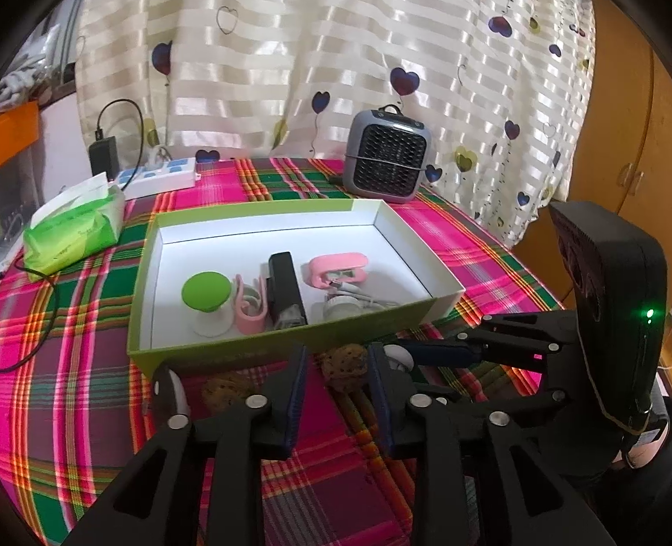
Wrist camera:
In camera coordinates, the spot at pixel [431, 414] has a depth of 68 mm.
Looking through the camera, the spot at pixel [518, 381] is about 174 mm away.
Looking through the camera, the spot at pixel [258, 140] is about 429 mm away.
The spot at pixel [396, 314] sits 173 mm from the camera.
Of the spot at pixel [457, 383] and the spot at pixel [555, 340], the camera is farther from the spot at pixel [457, 383].
